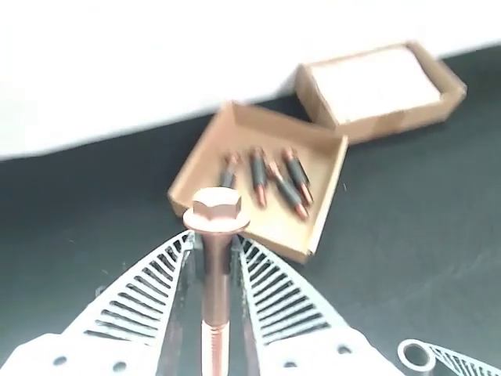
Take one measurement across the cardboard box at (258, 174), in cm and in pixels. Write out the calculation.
Actual size: about 18.2 cm
Endpoints: (193, 149), (330, 202)
Size in pixels = sqrt((330 - 193)^2 + (202 - 149)^2) = 147 px
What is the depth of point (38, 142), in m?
0.472
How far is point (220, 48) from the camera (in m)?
0.459
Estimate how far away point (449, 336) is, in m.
0.368
